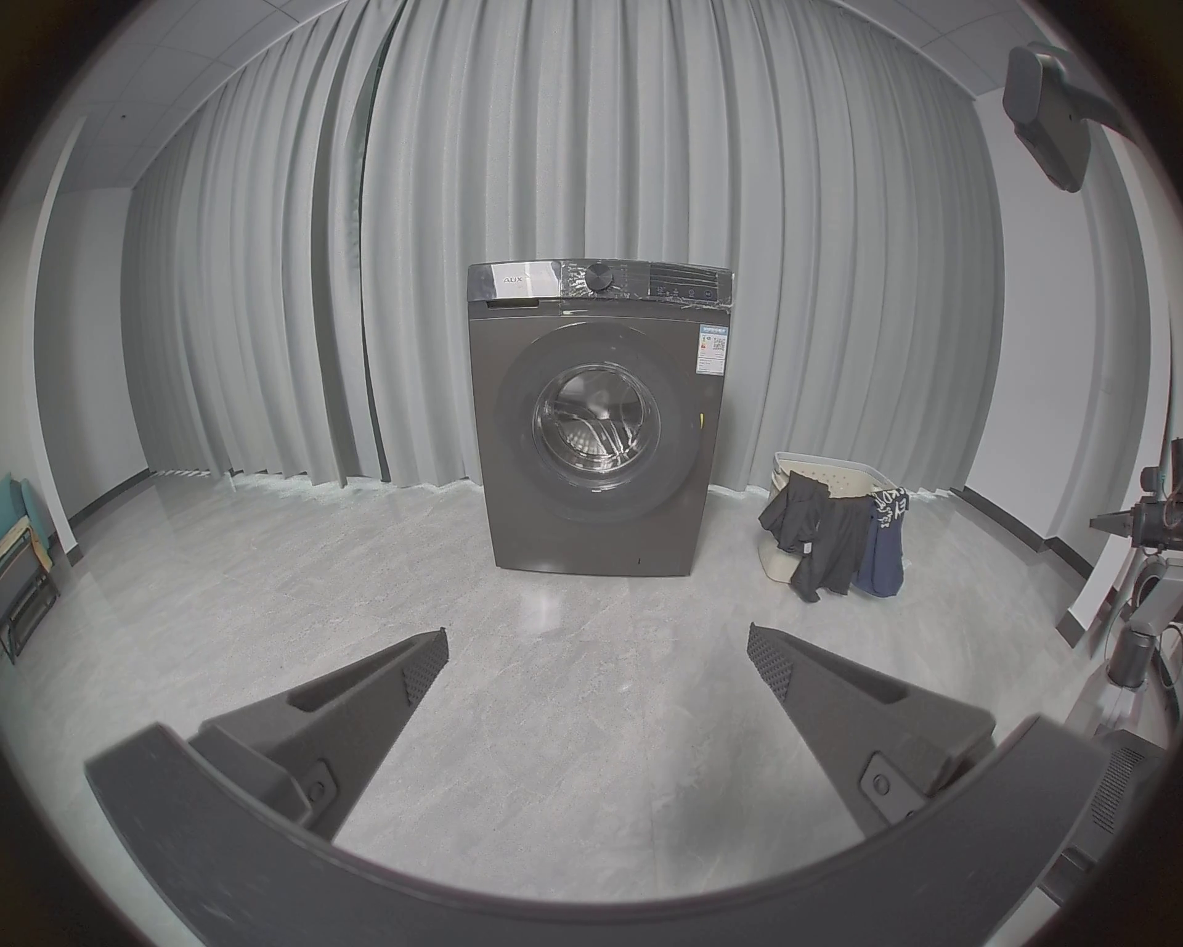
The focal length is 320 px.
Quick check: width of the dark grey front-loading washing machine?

The true width of the dark grey front-loading washing machine is 0.583 m.

